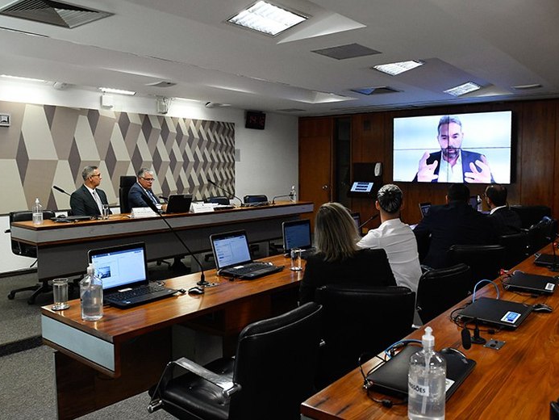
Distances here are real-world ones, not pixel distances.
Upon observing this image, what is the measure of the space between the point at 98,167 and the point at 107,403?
4.88 m

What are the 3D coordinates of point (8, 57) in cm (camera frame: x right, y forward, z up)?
(-276, 483, 155)

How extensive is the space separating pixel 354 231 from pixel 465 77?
15.7 ft

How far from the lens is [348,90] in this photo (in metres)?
7.05

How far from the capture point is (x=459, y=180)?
8.63 meters

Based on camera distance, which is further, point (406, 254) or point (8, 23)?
point (8, 23)

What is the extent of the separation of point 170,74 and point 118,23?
2.10 meters

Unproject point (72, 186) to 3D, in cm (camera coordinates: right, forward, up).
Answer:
(-289, 663, 32)

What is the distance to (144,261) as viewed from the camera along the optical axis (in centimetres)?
275

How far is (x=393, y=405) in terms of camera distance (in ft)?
4.37

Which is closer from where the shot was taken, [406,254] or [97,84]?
[406,254]

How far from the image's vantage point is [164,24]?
12.3ft

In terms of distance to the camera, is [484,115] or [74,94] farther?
[484,115]

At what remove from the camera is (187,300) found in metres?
2.51

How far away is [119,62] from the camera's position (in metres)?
5.09

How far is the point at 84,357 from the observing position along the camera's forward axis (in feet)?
6.87

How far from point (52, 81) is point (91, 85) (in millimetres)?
502

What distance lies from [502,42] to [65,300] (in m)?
4.06

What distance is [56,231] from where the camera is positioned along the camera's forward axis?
175 inches

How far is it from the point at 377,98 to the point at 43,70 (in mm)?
5053

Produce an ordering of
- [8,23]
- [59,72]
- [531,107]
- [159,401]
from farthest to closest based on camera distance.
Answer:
[531,107] > [59,72] > [8,23] > [159,401]

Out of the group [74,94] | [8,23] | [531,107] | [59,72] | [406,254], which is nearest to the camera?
[406,254]

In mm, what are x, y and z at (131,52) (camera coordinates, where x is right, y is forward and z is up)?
(-1375, 4446, 1462)
